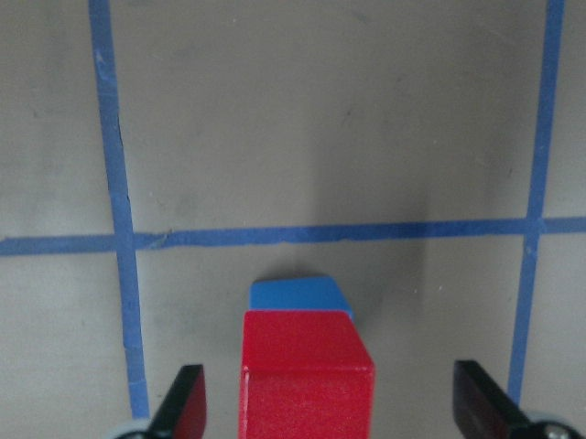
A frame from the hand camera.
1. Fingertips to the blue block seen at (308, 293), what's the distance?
6.6 cm.
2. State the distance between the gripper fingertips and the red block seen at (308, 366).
Distance is 1.4 cm.
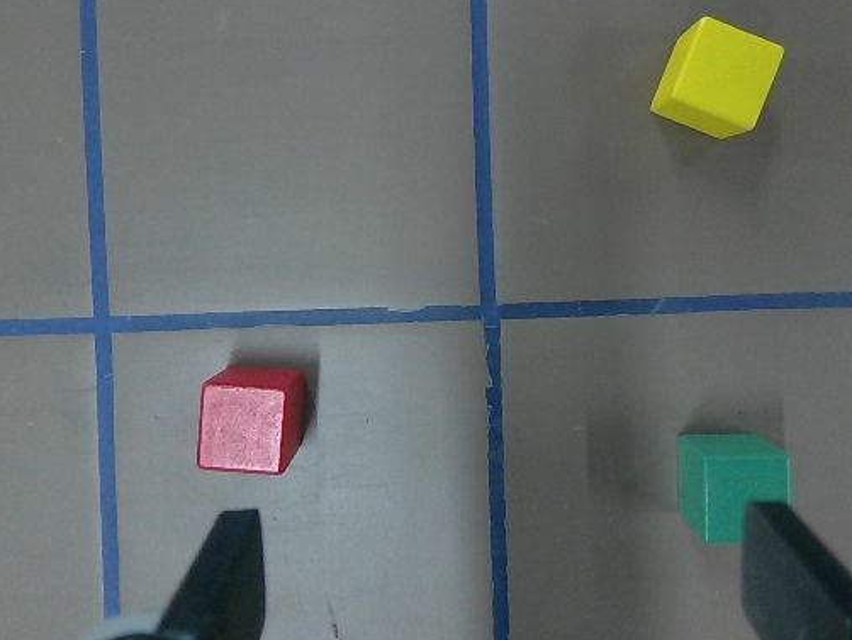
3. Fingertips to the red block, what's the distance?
30.0 cm.
